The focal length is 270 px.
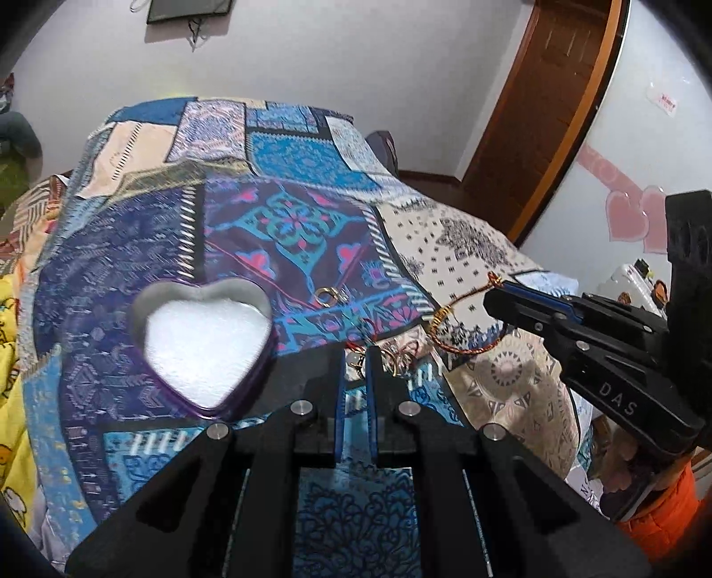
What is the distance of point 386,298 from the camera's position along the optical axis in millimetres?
256

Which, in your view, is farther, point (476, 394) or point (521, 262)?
point (521, 262)

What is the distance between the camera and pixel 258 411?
0.15 metres

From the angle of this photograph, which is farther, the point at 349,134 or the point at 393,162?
the point at 393,162

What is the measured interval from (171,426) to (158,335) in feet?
0.20

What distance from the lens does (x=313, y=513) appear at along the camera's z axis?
4.41 inches

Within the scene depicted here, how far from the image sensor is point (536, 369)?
199 mm

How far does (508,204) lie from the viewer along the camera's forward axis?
1694mm

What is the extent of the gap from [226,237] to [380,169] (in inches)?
20.28

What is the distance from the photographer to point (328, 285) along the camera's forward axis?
25.3 centimetres

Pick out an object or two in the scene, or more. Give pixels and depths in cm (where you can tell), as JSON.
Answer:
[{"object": "gold ring", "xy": [325, 296]}, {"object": "wooden door", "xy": [548, 111], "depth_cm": 120.7}, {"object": "bracelet", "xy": [450, 319]}, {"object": "purple heart-shaped tin", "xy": [206, 344], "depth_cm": 15.2}]

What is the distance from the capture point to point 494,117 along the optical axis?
161.5 cm

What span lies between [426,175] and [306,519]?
2257 mm

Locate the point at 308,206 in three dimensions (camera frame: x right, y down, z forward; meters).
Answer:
(-0.055, -0.090, 0.294)

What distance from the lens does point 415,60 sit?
1208 mm

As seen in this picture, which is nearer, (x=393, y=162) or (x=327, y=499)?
(x=327, y=499)

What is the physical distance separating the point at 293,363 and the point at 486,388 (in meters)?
0.16

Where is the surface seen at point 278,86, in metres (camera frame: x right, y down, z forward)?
(-0.405, -1.037, 1.086)
